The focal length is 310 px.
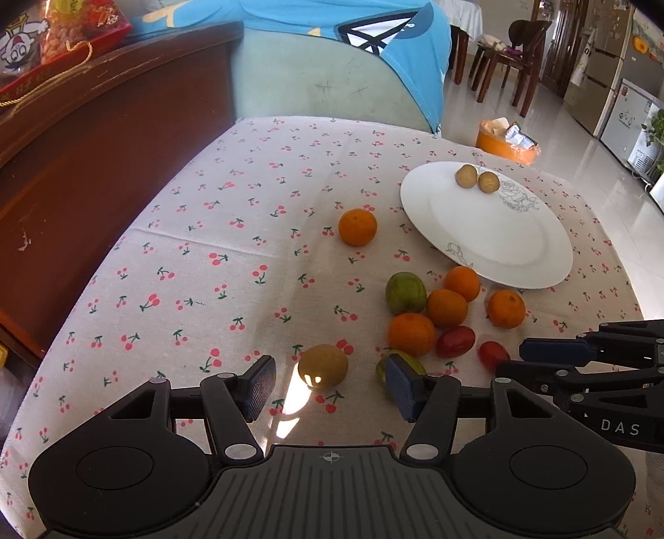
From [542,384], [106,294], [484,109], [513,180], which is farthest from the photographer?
[484,109]

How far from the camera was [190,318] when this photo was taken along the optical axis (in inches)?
8.28

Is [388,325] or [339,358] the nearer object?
[339,358]

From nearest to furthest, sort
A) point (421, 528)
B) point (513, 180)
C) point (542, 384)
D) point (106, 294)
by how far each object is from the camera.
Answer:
point (421, 528), point (542, 384), point (106, 294), point (513, 180)

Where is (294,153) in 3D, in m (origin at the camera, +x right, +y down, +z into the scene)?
(-0.048, -0.167, 0.361)

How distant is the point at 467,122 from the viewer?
4.602ft

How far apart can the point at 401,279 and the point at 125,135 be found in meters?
0.29

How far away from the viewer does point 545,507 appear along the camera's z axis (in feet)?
0.12

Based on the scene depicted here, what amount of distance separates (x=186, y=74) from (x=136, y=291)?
26.8 cm

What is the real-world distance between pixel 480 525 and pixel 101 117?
34.1cm

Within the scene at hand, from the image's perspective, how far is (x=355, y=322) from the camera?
219 millimetres

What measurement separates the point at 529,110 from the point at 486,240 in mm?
2578

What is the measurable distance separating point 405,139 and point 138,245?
36.9 cm

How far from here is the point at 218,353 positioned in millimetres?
196

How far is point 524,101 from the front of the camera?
1.57 m

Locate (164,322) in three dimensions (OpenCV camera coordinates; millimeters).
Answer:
(-125, 26, 206)

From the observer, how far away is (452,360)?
0.667 ft

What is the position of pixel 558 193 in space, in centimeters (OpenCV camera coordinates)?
(34.2, -14.3, 36.4)

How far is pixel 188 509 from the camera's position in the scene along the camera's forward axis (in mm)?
41

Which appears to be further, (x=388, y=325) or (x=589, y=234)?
(x=589, y=234)

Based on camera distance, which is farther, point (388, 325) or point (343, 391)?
point (388, 325)

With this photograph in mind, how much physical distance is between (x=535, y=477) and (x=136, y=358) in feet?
0.76

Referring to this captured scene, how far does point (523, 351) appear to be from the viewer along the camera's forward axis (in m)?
0.19
